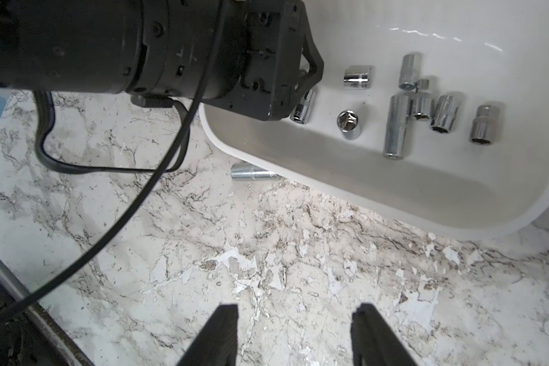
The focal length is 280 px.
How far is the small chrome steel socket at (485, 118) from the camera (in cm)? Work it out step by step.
True size: about 2.8 cm
Opposite edges: (481, 144), (488, 104)
Size in the image = sqrt((488 - 481)^2 + (144 - 104)^2) = 41 px
Depth = focal length * true size / size in the image = 280 * 2.8 / 41 = 19.1 cm
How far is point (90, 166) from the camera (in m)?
0.36
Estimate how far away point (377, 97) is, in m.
0.24
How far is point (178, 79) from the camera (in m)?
0.12
